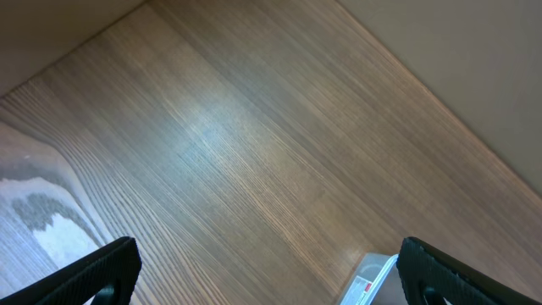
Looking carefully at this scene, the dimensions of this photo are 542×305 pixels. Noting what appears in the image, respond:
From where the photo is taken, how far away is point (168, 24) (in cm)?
50.3

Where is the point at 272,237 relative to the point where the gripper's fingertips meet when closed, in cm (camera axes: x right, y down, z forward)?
(0.2, 10.0, 33.9)

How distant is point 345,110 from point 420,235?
0.807 feet

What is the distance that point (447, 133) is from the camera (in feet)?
1.640

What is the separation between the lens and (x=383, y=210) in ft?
1.504

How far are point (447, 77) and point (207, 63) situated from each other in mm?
425

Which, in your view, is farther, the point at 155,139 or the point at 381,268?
the point at 155,139

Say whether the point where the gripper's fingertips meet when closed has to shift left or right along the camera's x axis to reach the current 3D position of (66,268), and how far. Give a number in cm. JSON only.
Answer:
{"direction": "left", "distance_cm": 5.1}

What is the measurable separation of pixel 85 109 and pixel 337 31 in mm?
475

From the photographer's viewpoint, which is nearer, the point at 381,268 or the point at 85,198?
the point at 381,268

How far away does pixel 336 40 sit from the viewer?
0.526 meters

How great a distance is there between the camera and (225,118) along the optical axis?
472 mm

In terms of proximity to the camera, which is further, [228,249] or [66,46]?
[66,46]

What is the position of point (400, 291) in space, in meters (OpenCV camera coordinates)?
(0.204, 0.220, 0.432)

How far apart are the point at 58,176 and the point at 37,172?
34 mm

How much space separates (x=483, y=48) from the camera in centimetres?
40.2

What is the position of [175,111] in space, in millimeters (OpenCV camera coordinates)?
(-163, -71, 468)

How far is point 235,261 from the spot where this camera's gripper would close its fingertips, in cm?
35.7

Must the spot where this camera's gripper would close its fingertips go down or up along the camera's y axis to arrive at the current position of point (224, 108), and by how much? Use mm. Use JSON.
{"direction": "up", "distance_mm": 112}

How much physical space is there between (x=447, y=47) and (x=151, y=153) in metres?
0.512

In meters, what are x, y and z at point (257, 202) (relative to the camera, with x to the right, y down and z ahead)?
(-0.022, 0.079, 0.445)

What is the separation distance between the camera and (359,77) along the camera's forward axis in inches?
20.13

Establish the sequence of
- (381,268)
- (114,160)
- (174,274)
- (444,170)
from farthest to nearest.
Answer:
1. (444,170)
2. (114,160)
3. (174,274)
4. (381,268)

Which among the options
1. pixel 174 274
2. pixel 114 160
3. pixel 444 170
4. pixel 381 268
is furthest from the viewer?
pixel 444 170

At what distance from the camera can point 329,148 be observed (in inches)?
18.70

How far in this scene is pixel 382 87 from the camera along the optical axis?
1.675 ft

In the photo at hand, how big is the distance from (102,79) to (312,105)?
1.211 ft
